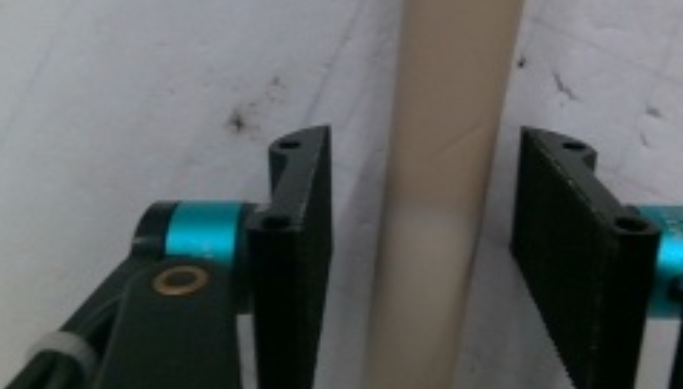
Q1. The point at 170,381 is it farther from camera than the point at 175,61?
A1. No.

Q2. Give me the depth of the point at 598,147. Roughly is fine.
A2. 11 cm.

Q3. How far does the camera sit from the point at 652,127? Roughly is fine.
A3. 11 cm.

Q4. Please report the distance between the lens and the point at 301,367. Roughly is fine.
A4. 8 cm.

